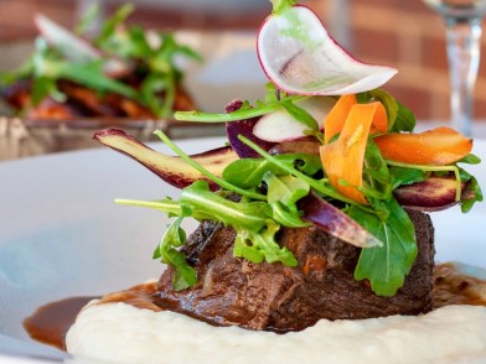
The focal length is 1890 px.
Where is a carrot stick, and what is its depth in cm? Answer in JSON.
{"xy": [425, 146], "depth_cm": 58.5}
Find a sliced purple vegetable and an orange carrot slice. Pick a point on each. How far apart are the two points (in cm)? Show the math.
Sliced purple vegetable: at (167, 162), depth ~ 61.1 cm
Orange carrot slice: at (350, 150), depth ~ 56.5 cm
Offset in the image plane ~ 5.7 cm
Depth offset = 61.1 - 56.5 = 4.6 cm
Straight-line distance = sqrt(offset in the image plane**2 + depth offset**2) = sqrt(5.7**2 + 4.6**2) = 7.3 cm
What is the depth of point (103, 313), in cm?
57.9
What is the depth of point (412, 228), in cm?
58.5
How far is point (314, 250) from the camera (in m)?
0.584
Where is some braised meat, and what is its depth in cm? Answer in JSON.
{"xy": [291, 286], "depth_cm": 58.5}
